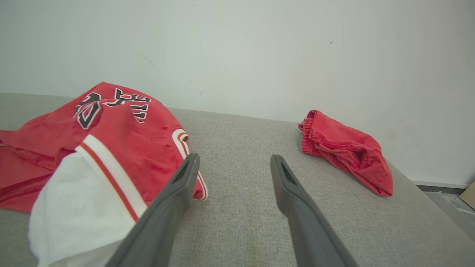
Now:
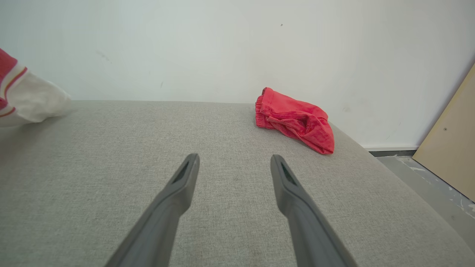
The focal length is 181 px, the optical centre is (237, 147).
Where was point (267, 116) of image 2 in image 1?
[316, 143]
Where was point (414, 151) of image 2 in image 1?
[462, 190]
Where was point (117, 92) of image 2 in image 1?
[158, 96]
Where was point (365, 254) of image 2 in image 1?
out of view
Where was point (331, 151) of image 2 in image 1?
[389, 193]
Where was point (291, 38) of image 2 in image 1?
[340, 57]
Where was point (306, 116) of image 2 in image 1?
[364, 150]
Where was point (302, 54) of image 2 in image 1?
[350, 74]
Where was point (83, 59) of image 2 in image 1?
[132, 63]
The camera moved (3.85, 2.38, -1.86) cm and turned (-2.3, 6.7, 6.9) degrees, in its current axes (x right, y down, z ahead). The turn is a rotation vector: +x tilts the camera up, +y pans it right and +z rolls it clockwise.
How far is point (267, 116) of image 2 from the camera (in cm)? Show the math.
Match in image 1: (316, 143)
Lens distortion: small
Corrected for the turn = (316, 143) rotated by (2.3, -6.7, -6.9) degrees = (291, 128)
Parallax in x = 291 − 267 = 24 px
Pixels from centre = 291 − 237 = 54 px
Depth = (focal length × move right − pixels from centre × move ahead) ÷ parallax = (181 × 3.85 − 54 × (-1.86)) ÷ 24 = (696.85 − (-100.44)) ÷ 24 = 797.29 ÷ 24 = 33.2 cm
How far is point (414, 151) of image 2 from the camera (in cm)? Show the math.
Match in image 1: (462, 190)
Lens distortion: too large to triangulate
Depth by eye ≈ 94.5 cm
